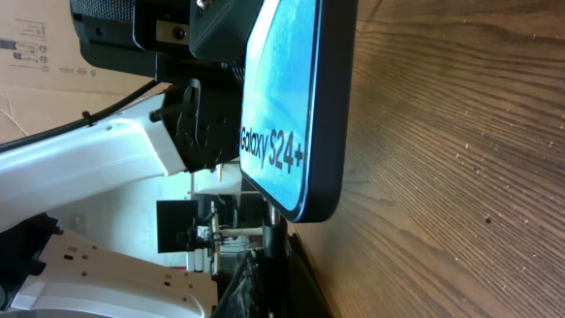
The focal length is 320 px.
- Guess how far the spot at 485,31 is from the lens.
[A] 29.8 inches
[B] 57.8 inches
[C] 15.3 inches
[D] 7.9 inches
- D
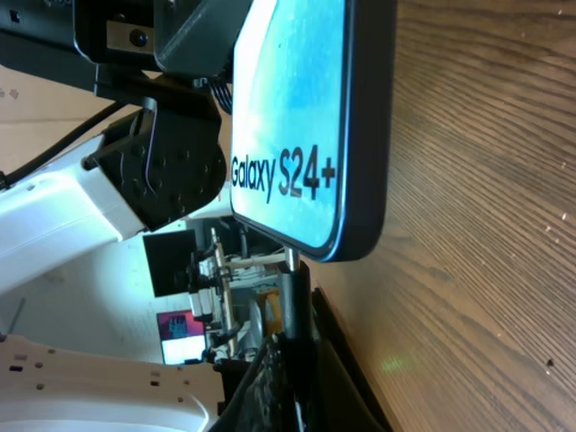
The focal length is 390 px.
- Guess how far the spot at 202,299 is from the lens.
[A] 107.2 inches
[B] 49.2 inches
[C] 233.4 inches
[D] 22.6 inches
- A
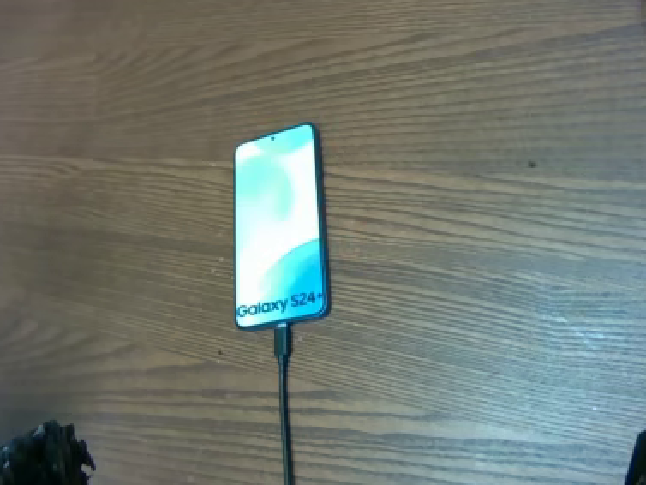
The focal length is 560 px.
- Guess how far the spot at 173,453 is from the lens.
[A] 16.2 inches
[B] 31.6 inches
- A
